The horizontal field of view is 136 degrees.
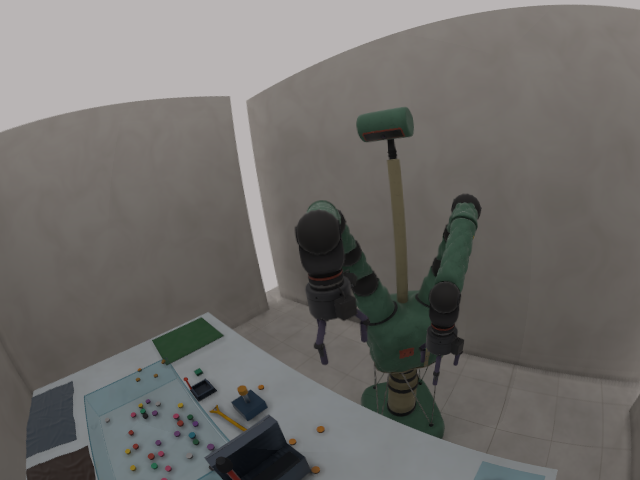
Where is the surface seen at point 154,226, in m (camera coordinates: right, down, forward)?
(-1.488, -0.121, 2.112)

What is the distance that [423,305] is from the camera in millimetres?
1058

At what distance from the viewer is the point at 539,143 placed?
1.139 metres

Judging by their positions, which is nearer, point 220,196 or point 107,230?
point 107,230

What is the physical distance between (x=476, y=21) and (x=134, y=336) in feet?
11.949

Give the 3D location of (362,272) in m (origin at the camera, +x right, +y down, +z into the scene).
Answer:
(0.156, 0.119, 0.976)

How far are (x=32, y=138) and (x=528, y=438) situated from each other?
4.081 metres

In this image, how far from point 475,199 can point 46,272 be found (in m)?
2.810

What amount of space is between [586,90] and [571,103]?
0.470 ft

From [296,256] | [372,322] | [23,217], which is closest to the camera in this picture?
[372,322]

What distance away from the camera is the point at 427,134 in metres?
1.627

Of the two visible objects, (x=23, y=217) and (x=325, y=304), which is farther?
(x=23, y=217)

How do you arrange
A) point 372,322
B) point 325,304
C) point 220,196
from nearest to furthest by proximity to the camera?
point 325,304 → point 372,322 → point 220,196

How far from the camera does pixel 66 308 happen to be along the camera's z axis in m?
1.505

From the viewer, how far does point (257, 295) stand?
118.88 inches

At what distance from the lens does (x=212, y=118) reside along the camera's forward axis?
240.1 centimetres

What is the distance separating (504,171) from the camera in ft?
4.429

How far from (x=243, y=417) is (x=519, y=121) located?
6.682 ft

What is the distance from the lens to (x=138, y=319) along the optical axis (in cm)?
202.0

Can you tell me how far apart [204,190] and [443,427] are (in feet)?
8.914

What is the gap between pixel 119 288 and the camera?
188.8cm

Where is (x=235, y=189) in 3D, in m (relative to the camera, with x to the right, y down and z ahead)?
(-0.887, -0.530, 2.704)
